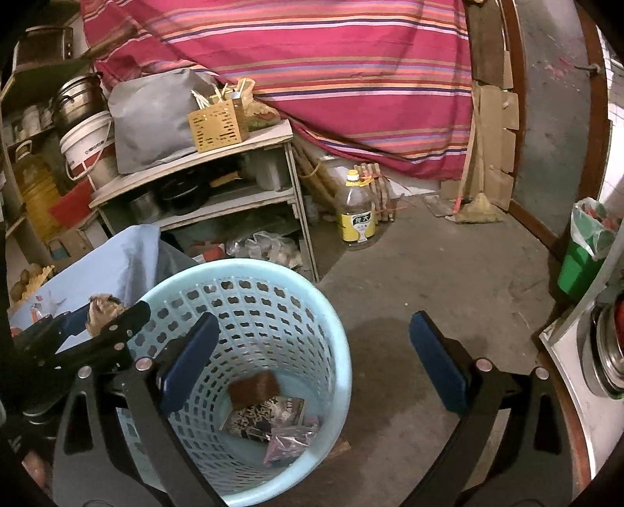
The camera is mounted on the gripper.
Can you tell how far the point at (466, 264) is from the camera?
865 millimetres
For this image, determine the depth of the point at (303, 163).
924 millimetres
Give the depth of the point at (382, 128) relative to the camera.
949 millimetres
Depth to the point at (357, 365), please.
645 millimetres
